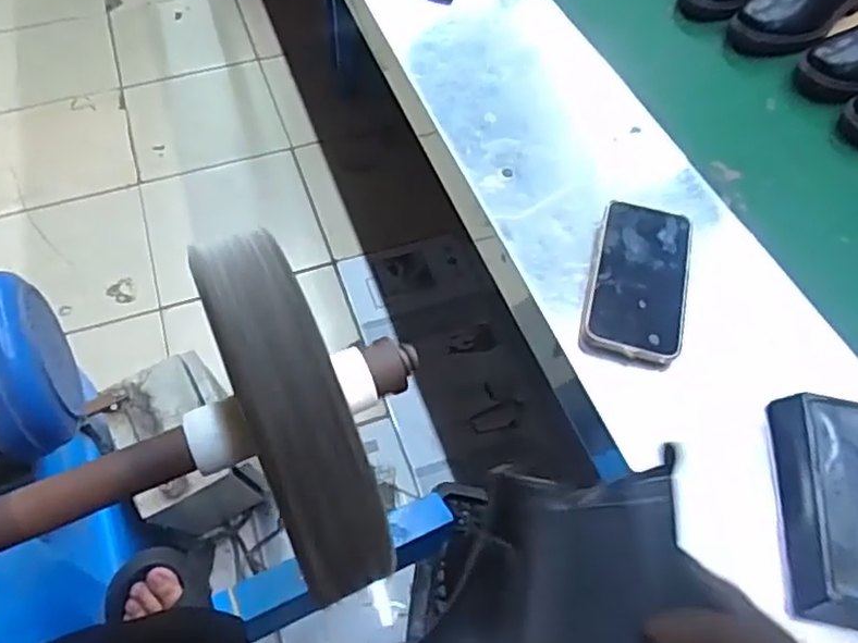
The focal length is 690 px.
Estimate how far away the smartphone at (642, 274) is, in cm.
61.5
